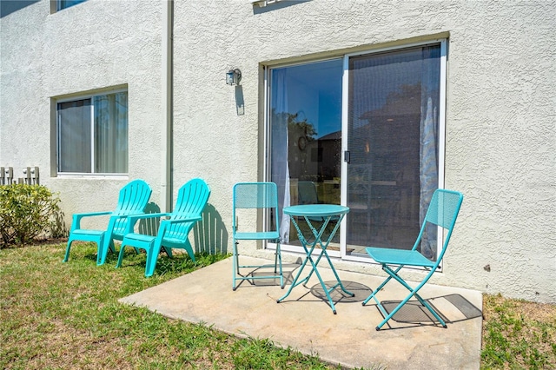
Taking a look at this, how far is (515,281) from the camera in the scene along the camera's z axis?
329cm

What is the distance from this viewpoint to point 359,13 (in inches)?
153

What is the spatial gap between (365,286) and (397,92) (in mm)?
2106

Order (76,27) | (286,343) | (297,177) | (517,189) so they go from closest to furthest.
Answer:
(286,343), (517,189), (297,177), (76,27)

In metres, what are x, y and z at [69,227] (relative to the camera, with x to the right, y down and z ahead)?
(-3.92, 0.79, 6.59)

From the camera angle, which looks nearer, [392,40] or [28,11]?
[392,40]

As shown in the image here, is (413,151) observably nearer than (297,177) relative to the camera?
Yes

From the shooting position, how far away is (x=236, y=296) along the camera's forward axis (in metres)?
3.28

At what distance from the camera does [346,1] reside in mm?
3961

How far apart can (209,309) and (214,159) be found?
7.83 feet

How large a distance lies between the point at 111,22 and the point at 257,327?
5677 mm

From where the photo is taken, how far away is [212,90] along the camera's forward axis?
487 centimetres

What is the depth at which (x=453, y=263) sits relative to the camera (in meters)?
3.54

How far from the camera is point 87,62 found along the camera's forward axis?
6148 millimetres

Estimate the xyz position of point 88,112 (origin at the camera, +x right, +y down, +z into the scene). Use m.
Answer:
(-3.53, -1.35, 6.50)

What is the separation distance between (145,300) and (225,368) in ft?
4.40

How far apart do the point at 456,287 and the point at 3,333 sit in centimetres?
400

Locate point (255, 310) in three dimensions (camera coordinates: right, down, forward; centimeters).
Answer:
(-19, 106, 296)

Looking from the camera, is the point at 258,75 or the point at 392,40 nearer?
the point at 392,40

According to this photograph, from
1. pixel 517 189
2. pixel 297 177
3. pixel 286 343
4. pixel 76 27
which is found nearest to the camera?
pixel 286 343

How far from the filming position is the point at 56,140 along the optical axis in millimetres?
6859

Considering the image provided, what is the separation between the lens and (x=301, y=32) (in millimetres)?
4227

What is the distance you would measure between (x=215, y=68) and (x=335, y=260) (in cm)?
302
